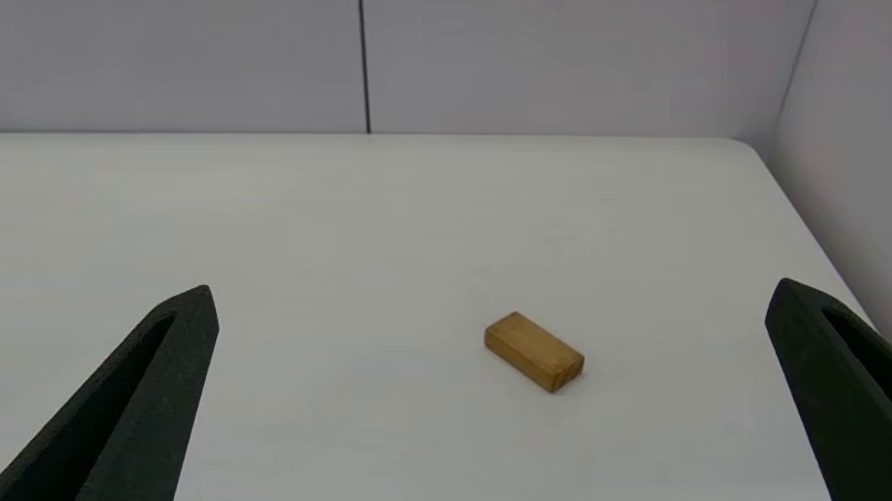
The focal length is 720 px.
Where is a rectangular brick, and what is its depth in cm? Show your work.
Pixel: (534, 351)
Opposite edges: (493, 323), (573, 379)
Size in pixels = sqrt((573 - 493)^2 + (379 - 323)^2) = 98 px
True size: about 6.2 cm
Distance from the camera = focal length * true size / size in pixels = 720 * 6.2 / 98 = 45.6 cm
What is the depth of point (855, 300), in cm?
50.0
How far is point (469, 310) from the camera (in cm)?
48.9
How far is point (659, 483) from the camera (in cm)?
37.3
